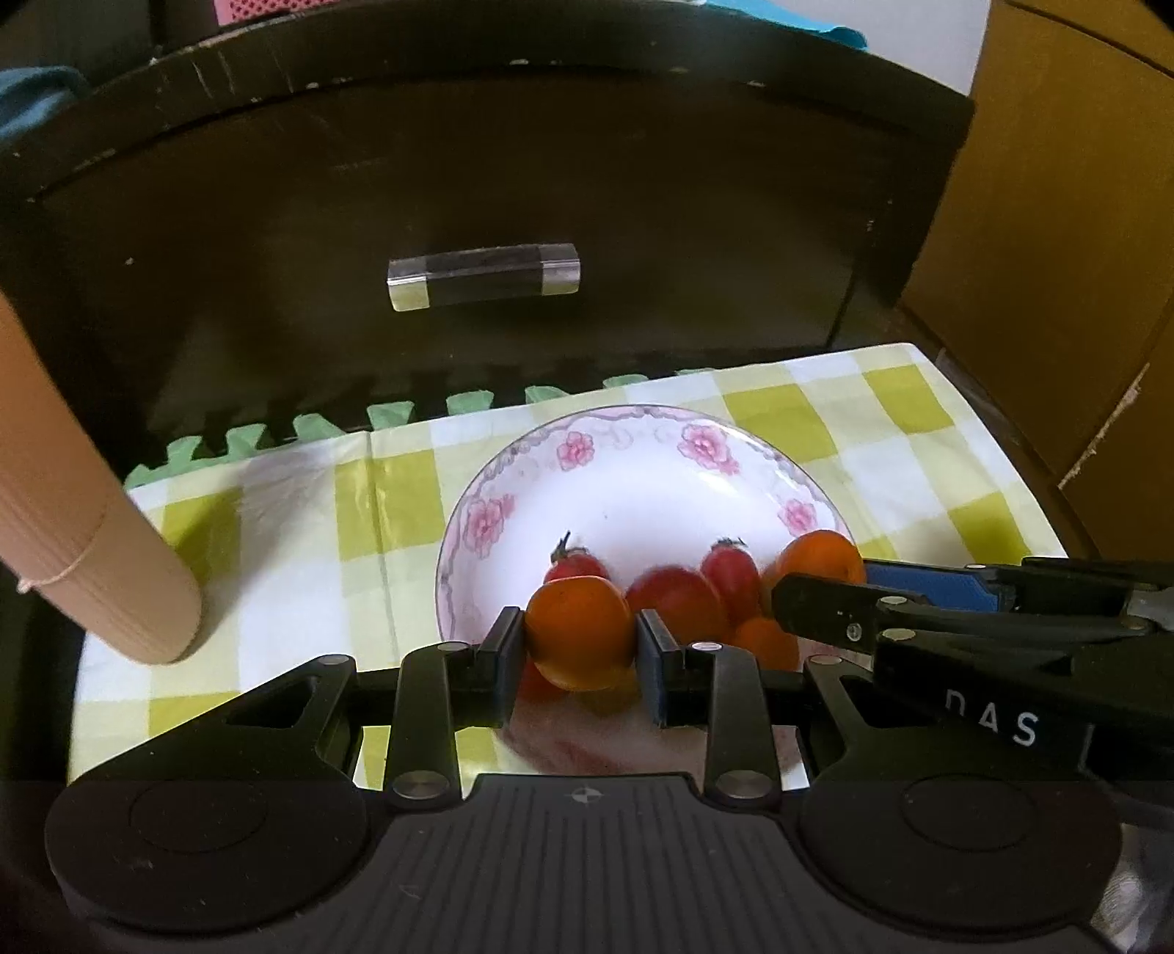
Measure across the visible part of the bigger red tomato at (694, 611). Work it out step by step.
Physical size ≈ 4.0 cm
Edge pixels: (642, 574), (727, 634)
Size in the image = √((727 - 642)² + (634 - 574)²) = 104 px
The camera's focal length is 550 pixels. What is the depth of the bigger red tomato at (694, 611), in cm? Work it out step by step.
Distance from the camera = focal length · physical size / size in the image = 550 · 4.0 / 104 = 21.2 cm
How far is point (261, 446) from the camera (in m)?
0.276
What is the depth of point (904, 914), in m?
0.035
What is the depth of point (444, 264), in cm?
22.8
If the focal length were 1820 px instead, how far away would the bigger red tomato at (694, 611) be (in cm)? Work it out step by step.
Distance from the camera = focal length · physical size / size in the image = 1820 · 4.0 / 104 = 70.0 cm
